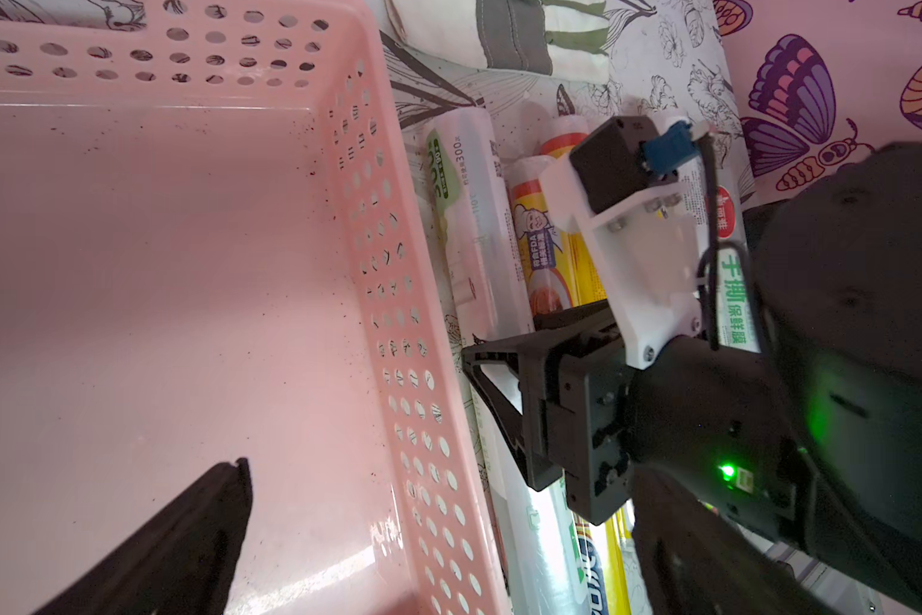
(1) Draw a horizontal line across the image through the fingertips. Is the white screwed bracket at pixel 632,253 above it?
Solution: yes
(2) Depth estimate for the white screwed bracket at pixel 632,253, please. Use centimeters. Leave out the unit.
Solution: 16.4
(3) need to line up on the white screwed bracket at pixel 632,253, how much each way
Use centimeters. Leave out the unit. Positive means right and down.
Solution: (+7.7, -1.6)
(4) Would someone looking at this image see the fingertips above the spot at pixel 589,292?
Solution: no
